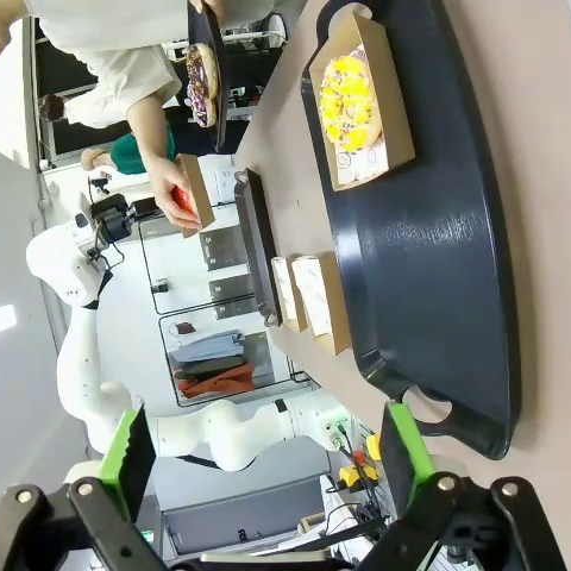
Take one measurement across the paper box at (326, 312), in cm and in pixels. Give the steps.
Actual size ≈ 14.9 cm
Edges: (312, 256), (338, 354)
Apparent size = √((338 - 312)² + (354 - 256)²) = 101 px
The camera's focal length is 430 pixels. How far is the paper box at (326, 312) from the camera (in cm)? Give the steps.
Distance from the camera = focal length × actual size / apparent size = 430 × 14.9 / 101 = 63.4 cm
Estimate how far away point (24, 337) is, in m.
3.222
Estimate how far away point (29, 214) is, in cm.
365.7
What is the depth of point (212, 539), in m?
4.741
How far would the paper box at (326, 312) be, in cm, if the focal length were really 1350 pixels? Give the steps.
Distance from the camera = focal length × actual size / apparent size = 1350 × 14.9 / 101 = 199.2 cm
